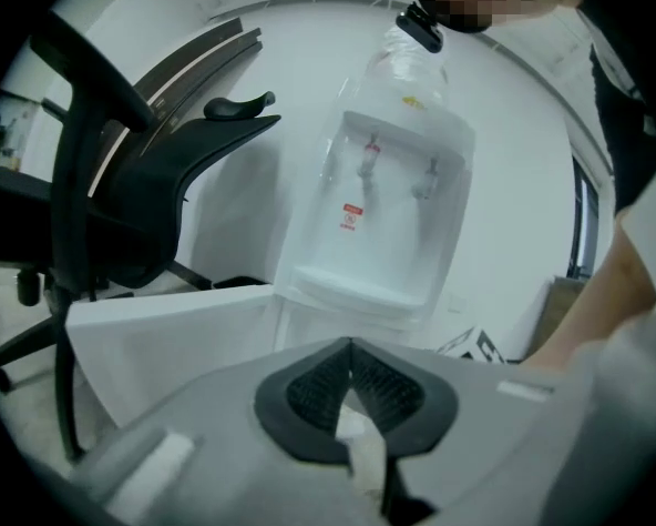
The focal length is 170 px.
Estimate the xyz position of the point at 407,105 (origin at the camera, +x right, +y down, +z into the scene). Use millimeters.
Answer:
(137, -280, 207)

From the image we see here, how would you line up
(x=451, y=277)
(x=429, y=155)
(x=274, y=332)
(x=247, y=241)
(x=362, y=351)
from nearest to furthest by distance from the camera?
1. (x=362, y=351)
2. (x=429, y=155)
3. (x=274, y=332)
4. (x=451, y=277)
5. (x=247, y=241)

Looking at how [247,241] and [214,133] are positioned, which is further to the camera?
[247,241]

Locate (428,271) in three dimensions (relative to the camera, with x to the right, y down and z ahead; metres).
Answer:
(0.177, 0.016, 0.266)

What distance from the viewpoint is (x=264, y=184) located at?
721 millimetres

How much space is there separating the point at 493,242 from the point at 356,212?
0.842 m

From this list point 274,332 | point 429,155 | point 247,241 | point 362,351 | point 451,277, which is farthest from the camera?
point 247,241

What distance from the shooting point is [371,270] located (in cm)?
28.7

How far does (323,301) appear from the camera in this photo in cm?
26.8

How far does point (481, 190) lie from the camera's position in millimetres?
585

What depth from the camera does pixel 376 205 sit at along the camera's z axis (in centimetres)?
27.0

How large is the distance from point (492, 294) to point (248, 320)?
1048mm

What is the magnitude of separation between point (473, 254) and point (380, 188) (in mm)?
700

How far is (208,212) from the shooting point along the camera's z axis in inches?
30.32

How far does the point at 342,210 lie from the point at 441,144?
0.704 feet

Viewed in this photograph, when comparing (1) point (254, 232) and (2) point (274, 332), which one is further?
(1) point (254, 232)

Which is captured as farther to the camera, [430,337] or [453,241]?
[430,337]

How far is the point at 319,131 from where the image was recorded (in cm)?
65.8

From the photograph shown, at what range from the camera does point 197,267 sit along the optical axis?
82.0 cm

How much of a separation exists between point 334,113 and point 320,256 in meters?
0.251

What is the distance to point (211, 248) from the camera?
79.3cm

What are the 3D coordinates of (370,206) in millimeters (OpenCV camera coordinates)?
(73, -97, 271)

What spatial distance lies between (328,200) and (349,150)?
0.097m
